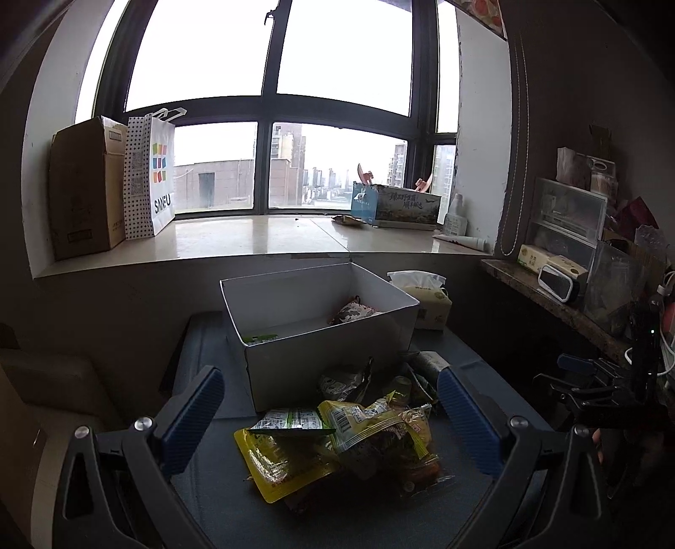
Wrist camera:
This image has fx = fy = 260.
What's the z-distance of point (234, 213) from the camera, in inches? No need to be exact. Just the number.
40
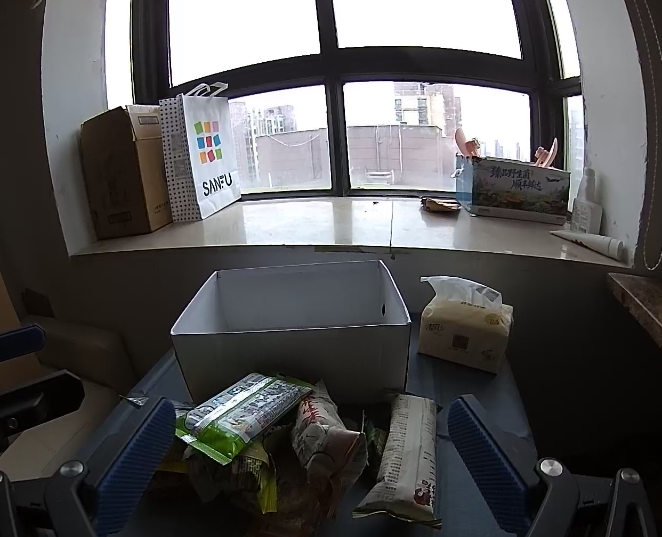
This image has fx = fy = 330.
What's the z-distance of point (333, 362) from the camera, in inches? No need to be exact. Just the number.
15
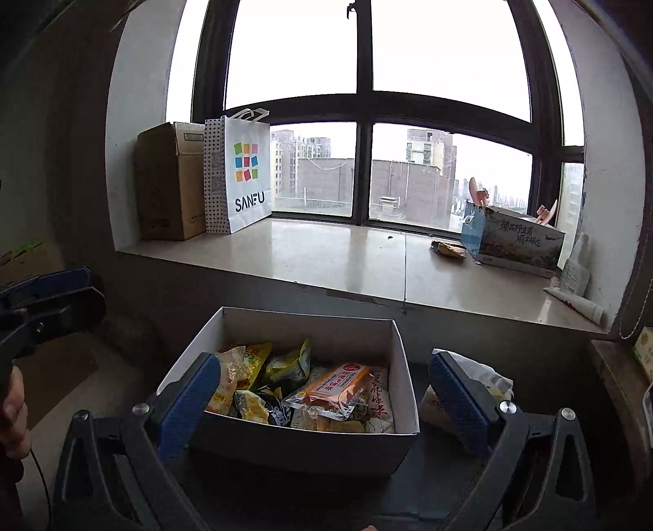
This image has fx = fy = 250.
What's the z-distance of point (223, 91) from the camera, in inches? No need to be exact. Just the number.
34
